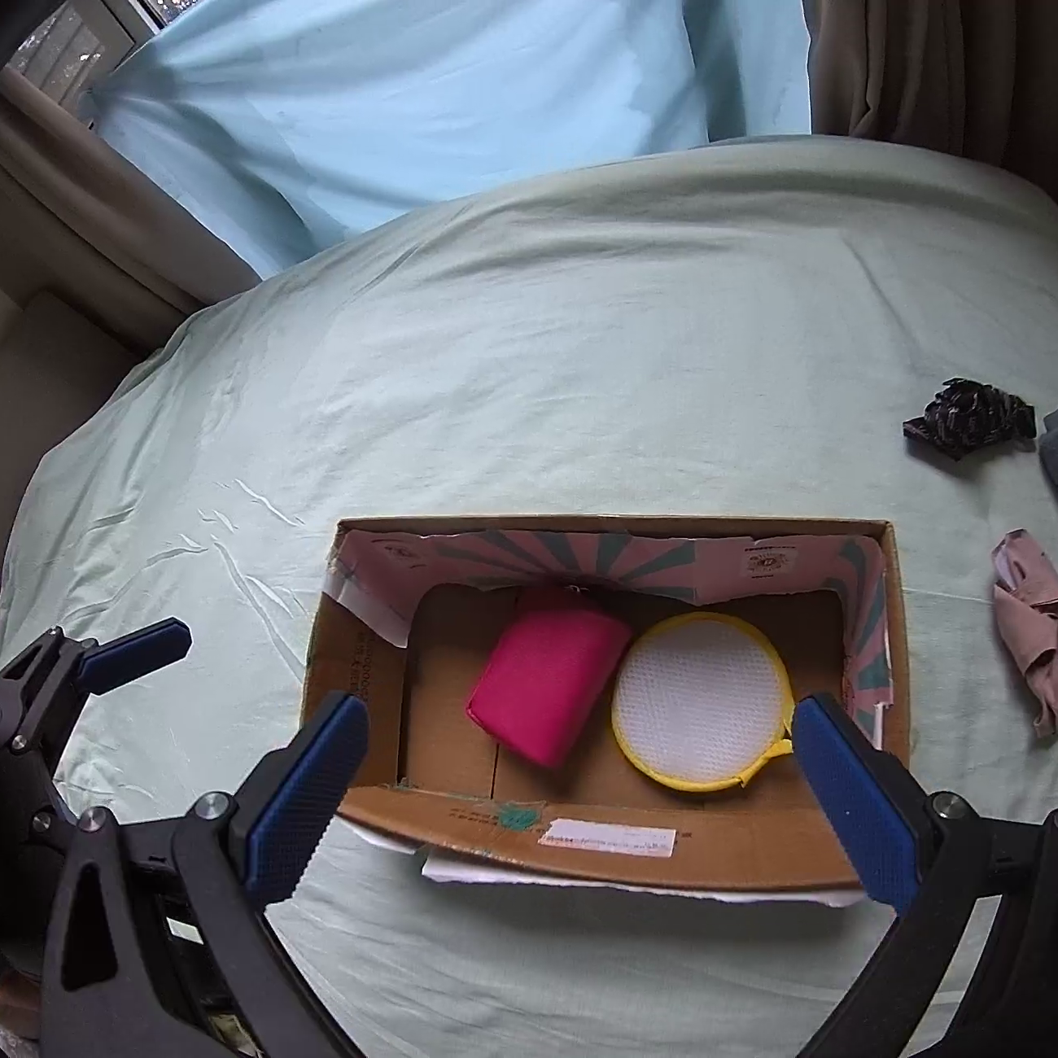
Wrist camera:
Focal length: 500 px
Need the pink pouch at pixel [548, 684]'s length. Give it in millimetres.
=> It measures roughly 102mm.
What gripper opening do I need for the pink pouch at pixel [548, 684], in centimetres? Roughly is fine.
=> Roughly 7cm.
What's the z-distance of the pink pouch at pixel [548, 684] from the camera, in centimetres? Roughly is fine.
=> Maybe 27cm.
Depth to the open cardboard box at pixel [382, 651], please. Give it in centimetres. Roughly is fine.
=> Depth: 31cm.
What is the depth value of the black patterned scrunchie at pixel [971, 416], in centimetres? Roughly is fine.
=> Depth: 25cm.
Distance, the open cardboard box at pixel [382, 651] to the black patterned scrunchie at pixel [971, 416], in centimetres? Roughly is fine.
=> 43cm or so.
